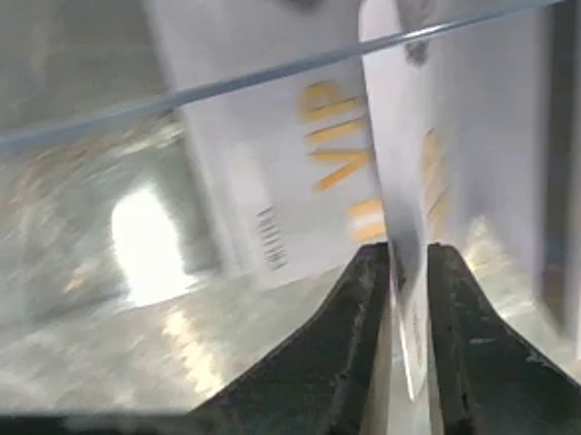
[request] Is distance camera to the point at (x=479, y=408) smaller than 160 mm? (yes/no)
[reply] Yes
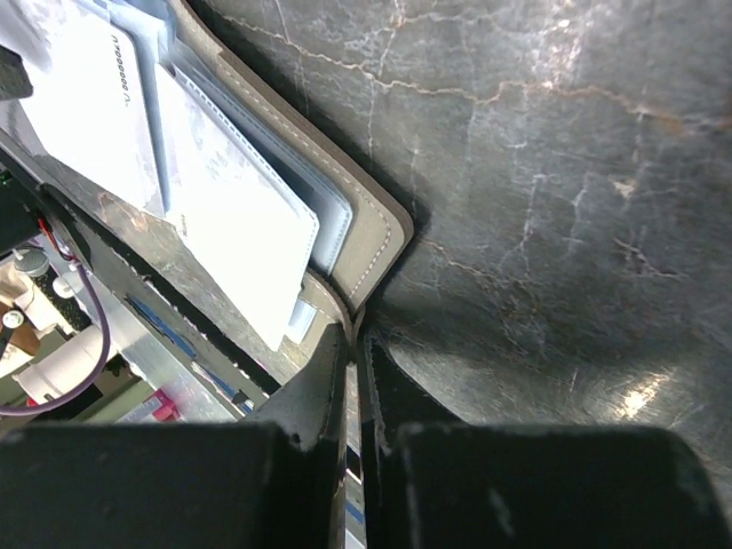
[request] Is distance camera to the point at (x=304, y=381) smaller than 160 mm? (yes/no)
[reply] Yes
